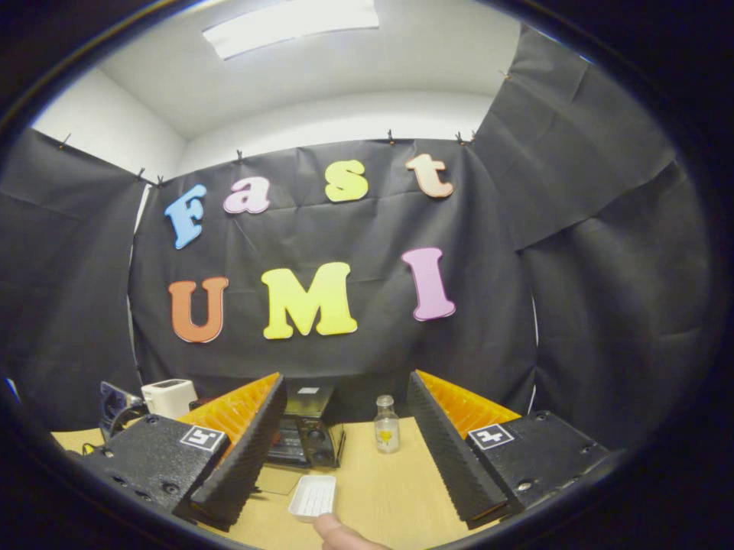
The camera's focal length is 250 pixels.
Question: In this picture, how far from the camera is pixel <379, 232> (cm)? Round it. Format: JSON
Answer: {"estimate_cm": 95}

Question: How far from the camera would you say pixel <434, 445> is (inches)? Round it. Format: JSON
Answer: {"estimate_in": 3}

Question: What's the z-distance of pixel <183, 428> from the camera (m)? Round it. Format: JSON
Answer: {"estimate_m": 0.06}

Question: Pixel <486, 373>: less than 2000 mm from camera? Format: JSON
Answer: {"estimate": true}

